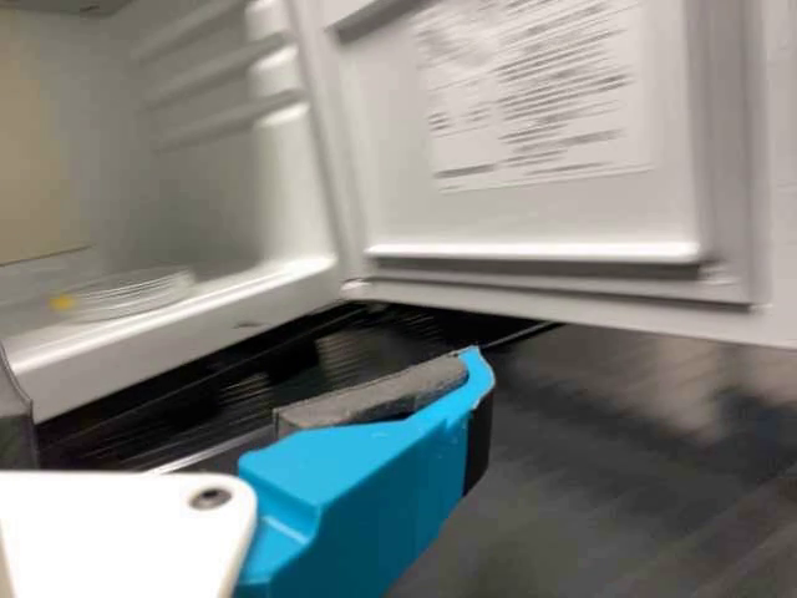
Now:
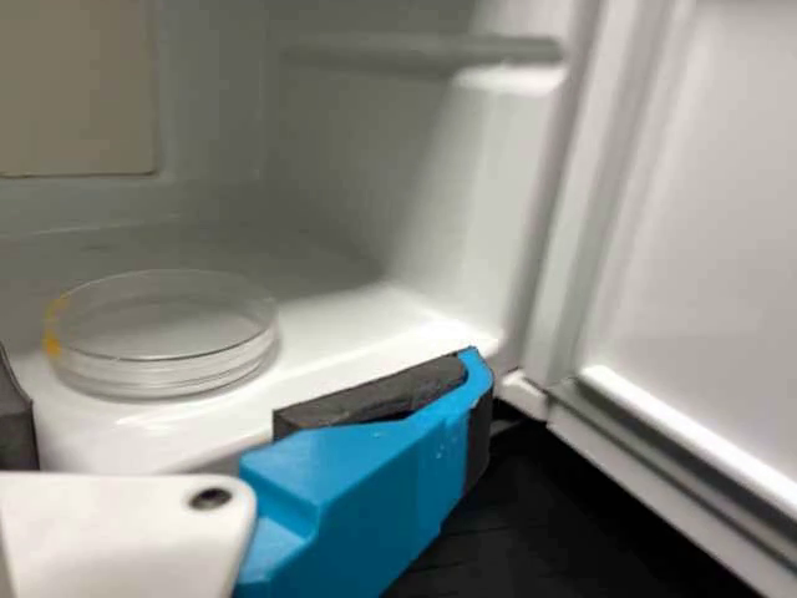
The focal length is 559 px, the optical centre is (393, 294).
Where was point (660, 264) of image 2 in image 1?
[378, 177]
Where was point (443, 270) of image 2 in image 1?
[292, 233]
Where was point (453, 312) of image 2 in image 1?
[304, 256]
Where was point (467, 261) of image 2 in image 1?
[300, 220]
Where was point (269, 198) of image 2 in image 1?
[179, 243]
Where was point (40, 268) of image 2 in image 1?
[30, 307]
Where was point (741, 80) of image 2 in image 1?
[369, 77]
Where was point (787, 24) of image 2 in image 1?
[373, 46]
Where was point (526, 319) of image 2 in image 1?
[341, 241]
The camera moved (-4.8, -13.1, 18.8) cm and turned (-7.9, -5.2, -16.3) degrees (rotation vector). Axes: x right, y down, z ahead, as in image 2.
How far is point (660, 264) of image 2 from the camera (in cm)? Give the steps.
Same point in image 1: (378, 177)
Lens distortion: small
With the camera's turn undone = (378, 177) rotated by (7.9, 5.2, 16.3) degrees = (475, 102)
Parallax in x = 475 - 660 = -185 px
Pixels from centre = 475 - 393 = 82 px
Depth = (focal length * move right - pixels from centre * move ahead) / parallax = (559 * (-4.8) - 82 * 18.8) / (-185) = (-2683.2 - 1541.6) / (-185) = -4224.8 / (-185) = 22.8 cm
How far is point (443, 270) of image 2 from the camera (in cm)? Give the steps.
Same point in image 1: (292, 233)
Lens distortion: small
With the camera's turn undone = (292, 233) rotated by (7.9, 5.2, 16.3) degrees = (373, 136)
Parallax in y = 136 - 270 = -134 px
Pixels from centre = 136 - 294 = -158 px
Depth = (focal length * move down - pixels from centre * move ahead) / parallax = (559 * (-13.1) - (-158) * 18.8) / (-134) = (-7322.9 - (-2970.4)) / (-134) = -4352.5 / (-134) = 32.5 cm
